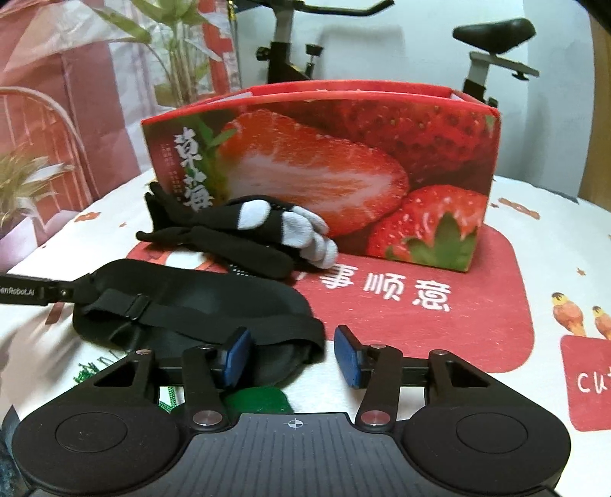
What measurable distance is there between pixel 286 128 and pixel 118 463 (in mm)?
204

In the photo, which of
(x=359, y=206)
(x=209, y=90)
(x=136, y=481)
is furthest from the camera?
(x=209, y=90)

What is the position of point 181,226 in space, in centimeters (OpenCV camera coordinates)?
(-10.3, -3.9, 25.5)

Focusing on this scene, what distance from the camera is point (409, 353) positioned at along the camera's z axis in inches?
6.19

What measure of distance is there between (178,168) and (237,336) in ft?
0.653

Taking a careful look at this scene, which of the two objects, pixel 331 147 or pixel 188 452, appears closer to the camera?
pixel 188 452

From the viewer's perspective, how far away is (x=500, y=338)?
0.489 feet

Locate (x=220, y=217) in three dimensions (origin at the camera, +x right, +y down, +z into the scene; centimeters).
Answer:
(-5.9, -4.1, 23.0)

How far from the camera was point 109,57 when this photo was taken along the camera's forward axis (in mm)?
360

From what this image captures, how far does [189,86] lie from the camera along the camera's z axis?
56.6 centimetres

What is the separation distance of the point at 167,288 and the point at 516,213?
14.84 inches

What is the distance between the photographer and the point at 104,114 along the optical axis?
409mm

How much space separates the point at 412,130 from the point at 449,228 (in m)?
0.076

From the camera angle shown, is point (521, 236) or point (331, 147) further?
point (521, 236)

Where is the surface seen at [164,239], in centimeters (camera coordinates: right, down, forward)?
(-12.7, -2.8, 26.7)

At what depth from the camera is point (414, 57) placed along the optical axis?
746 mm

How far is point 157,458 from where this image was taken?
0.133ft

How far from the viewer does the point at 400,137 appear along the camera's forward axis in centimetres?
15.9

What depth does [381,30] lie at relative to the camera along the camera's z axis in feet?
2.399

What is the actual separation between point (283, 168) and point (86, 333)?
0.208 meters

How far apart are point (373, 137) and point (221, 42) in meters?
0.731

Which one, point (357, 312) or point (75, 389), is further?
point (357, 312)

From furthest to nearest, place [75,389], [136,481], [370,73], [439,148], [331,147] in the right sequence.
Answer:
[370,73]
[331,147]
[439,148]
[75,389]
[136,481]
